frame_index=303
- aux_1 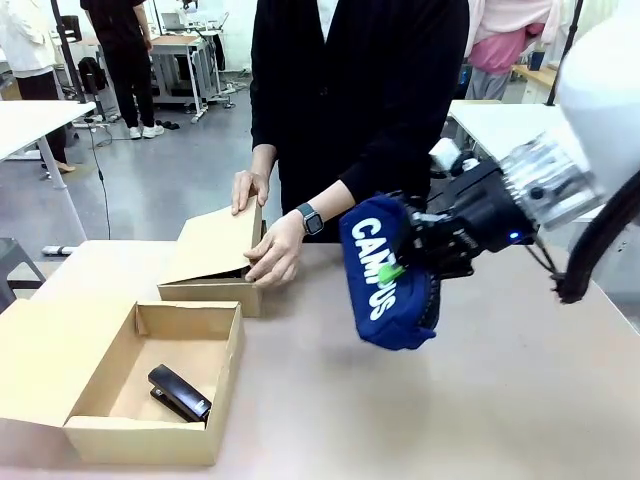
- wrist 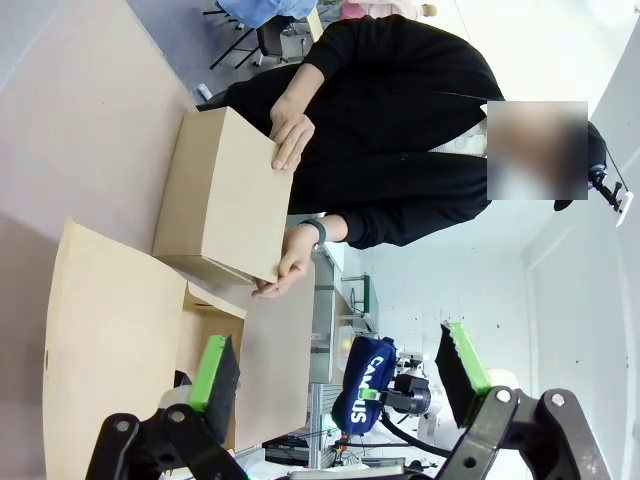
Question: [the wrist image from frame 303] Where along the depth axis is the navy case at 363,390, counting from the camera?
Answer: 2.3ft

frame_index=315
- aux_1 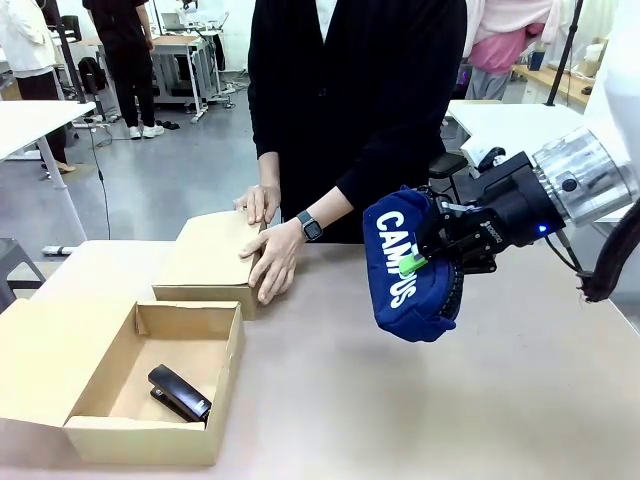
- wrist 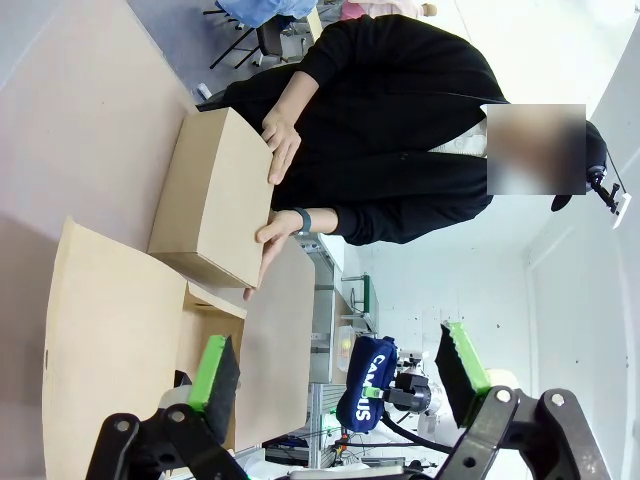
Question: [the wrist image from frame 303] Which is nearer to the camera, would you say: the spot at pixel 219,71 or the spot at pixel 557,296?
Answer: The spot at pixel 219,71

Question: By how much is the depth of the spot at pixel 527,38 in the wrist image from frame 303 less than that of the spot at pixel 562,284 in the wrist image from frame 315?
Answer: 3.0ft

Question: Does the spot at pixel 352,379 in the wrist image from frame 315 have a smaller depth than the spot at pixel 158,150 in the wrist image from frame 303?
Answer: No

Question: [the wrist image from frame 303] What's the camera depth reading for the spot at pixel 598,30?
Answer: 5.7ft

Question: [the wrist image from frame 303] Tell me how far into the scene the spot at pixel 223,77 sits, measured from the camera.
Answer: 7.2ft

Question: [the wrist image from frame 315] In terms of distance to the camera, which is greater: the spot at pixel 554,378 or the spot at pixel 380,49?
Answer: The spot at pixel 554,378

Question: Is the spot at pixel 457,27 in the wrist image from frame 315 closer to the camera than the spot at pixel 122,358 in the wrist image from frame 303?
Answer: No

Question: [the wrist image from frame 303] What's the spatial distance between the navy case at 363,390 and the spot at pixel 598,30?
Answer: 9.5ft

